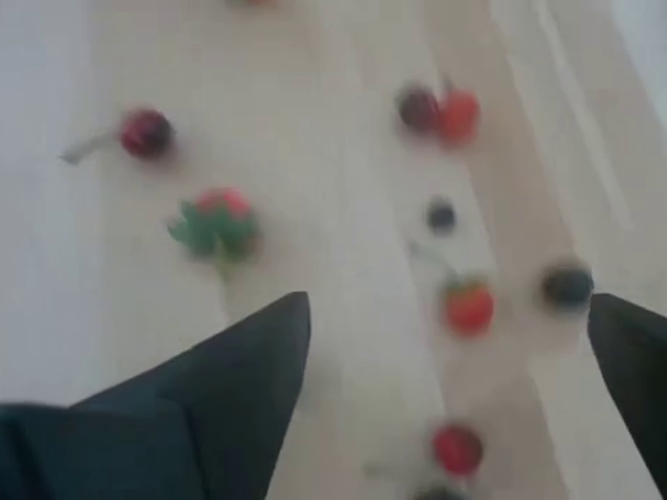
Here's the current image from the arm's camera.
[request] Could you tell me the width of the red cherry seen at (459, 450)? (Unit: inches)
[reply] 0.9 inches.
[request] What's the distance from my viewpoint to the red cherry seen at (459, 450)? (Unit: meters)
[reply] 0.194 meters.
